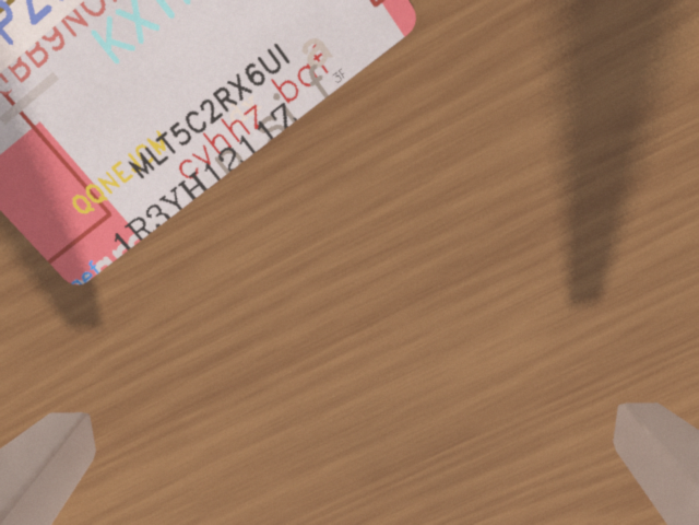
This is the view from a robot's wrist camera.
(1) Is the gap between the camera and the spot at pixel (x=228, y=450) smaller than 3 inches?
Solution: nope
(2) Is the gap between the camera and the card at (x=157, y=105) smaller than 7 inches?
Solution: yep
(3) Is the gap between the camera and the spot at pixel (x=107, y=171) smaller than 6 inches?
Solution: yep
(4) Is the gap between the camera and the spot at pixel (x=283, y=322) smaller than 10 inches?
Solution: yep
